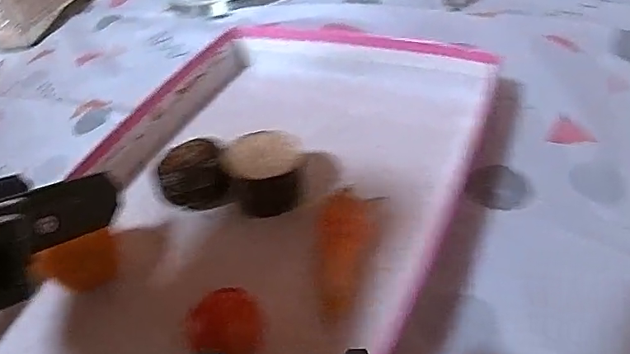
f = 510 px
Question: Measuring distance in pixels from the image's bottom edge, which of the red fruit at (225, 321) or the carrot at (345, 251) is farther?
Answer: the carrot

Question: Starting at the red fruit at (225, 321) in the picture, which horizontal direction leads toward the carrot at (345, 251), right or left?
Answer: right

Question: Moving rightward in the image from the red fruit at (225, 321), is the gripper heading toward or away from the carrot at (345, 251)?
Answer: toward

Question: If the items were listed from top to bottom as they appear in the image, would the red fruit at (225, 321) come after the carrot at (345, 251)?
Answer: yes

